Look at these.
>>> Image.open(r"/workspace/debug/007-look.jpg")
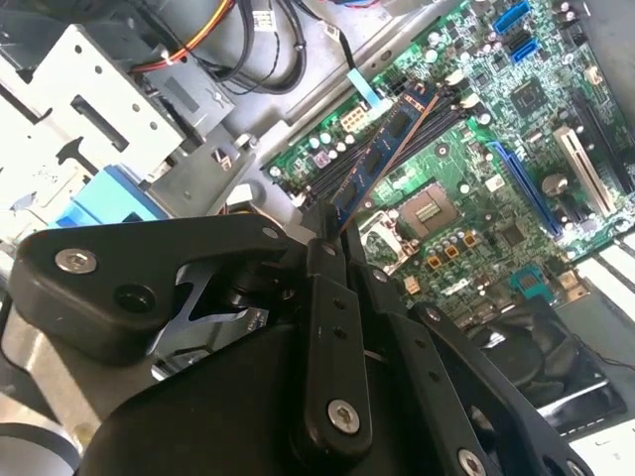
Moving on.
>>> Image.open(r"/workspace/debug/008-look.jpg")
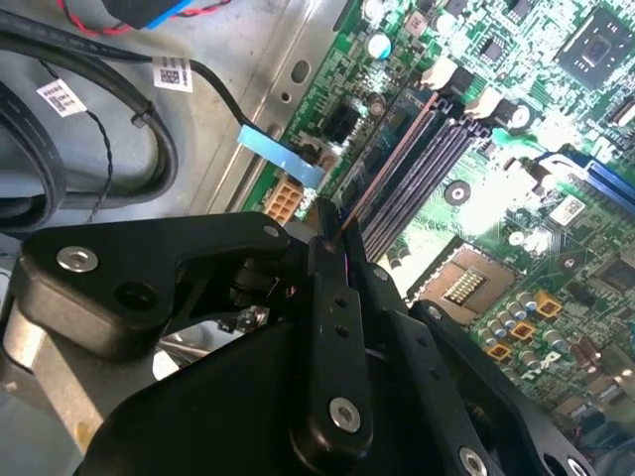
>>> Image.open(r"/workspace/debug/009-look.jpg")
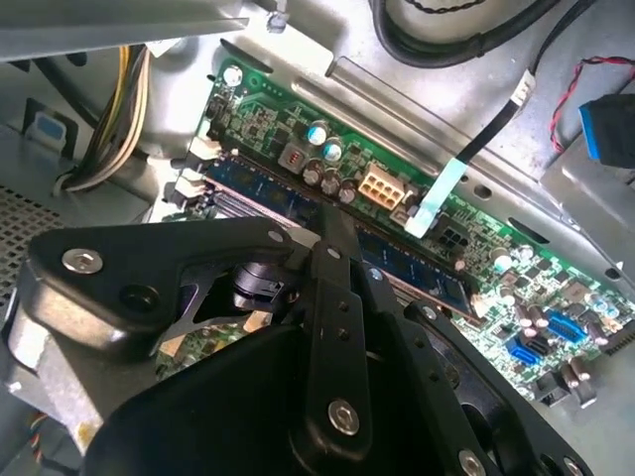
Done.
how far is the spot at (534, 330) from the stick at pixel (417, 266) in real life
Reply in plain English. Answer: I get 0.076 m.
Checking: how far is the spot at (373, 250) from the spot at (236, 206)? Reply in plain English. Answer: roughly 0.064 m
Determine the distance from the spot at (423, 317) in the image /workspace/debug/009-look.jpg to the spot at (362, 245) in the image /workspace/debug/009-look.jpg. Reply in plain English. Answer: Approximately 0.063 m.
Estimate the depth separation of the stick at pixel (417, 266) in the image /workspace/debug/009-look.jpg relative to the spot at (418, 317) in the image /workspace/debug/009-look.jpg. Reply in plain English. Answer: About 0.068 m further away.
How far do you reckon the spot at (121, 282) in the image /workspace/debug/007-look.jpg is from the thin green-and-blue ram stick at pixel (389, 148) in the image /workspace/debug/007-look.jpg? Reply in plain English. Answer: Somewhere around 0.100 m.
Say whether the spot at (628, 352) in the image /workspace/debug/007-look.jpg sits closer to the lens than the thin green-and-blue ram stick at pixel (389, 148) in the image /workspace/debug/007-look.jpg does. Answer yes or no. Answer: no
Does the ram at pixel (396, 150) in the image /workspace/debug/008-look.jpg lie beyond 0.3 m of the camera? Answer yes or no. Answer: no
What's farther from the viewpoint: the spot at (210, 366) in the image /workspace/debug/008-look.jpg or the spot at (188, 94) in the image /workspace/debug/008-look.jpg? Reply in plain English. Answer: The more distant is the spot at (188, 94) in the image /workspace/debug/008-look.jpg.
